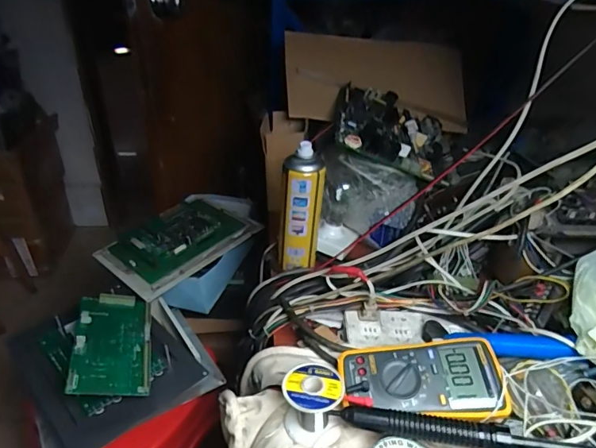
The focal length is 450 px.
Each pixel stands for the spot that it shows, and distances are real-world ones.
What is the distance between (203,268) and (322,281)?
303 millimetres

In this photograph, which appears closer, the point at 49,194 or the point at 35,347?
the point at 35,347

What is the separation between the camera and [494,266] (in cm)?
76.7

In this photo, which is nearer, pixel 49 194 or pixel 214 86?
pixel 214 86

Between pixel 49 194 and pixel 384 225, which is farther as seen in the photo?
pixel 49 194

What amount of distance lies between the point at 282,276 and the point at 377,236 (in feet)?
0.601

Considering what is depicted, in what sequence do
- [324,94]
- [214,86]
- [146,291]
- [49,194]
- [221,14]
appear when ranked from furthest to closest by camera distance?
1. [49,194]
2. [214,86]
3. [221,14]
4. [324,94]
5. [146,291]

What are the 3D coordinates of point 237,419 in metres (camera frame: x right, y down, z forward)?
(-0.070, 0.226, 0.505)

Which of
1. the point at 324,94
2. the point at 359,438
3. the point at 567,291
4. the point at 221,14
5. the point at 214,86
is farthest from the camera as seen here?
the point at 214,86

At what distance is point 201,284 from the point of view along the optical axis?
0.855m

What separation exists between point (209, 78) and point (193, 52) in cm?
10.5

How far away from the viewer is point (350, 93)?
2.902 ft

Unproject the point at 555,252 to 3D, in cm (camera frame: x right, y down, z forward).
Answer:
(34.3, 3.9, 63.7)

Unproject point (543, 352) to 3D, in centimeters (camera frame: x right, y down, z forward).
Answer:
(29.5, 15.6, 56.6)

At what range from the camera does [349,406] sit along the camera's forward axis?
48.7 centimetres

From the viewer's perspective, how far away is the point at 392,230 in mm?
785

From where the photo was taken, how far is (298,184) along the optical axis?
0.661 m

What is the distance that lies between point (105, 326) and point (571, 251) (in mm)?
698

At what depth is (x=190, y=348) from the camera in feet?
2.519

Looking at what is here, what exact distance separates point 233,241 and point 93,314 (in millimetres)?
317

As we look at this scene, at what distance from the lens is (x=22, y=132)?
51.21 inches

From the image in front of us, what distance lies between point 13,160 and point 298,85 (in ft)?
3.242

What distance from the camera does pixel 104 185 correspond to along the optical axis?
1.844m
